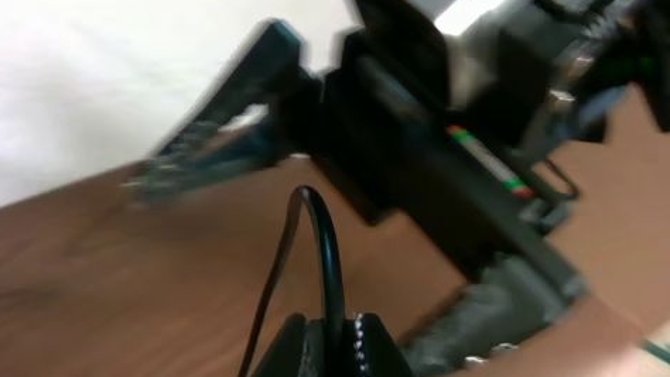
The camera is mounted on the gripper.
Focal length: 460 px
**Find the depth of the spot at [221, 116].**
Roughly 16.9 centimeters

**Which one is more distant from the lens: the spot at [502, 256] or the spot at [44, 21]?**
The spot at [44, 21]

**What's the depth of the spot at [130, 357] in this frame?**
Roughly 51.1 centimeters

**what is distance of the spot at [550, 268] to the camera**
Roughly 13.4 centimeters

